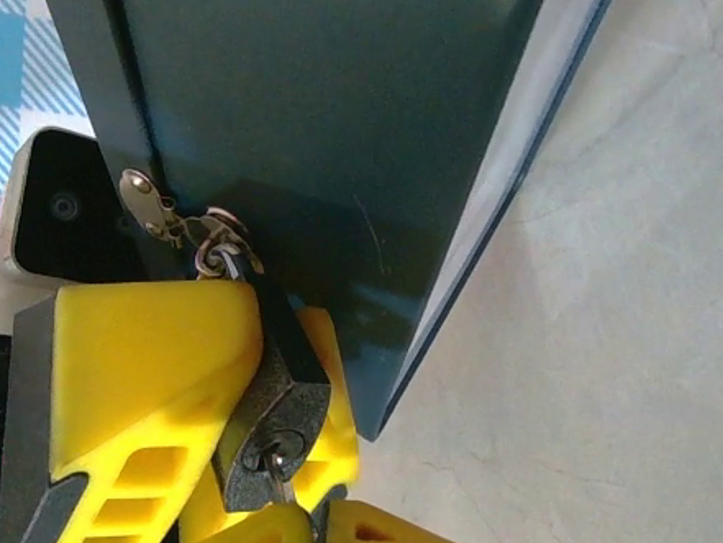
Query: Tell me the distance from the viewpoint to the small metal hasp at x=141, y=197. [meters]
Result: 0.137 m
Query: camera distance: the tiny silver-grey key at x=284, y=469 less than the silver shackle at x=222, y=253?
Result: yep
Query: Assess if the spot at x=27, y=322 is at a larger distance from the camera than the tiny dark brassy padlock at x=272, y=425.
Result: yep
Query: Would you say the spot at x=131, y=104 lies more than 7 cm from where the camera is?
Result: yep
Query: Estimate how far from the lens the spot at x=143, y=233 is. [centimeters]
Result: 15.0 cm
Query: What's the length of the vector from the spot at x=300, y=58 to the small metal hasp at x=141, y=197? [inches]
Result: 2.5 in
